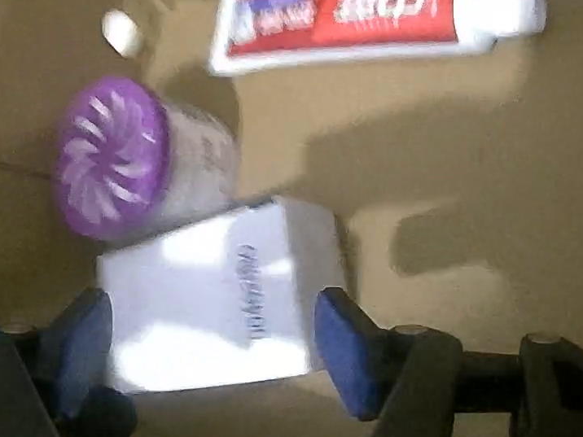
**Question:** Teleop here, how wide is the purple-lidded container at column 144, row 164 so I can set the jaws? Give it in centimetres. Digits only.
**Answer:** 5.7

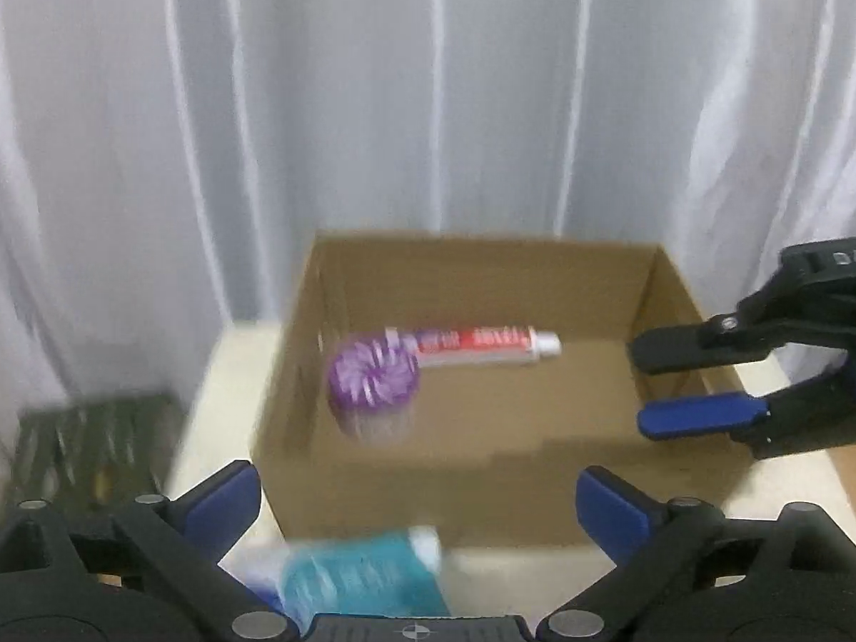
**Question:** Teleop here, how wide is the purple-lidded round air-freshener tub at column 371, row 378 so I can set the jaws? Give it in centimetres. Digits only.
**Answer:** 6.9

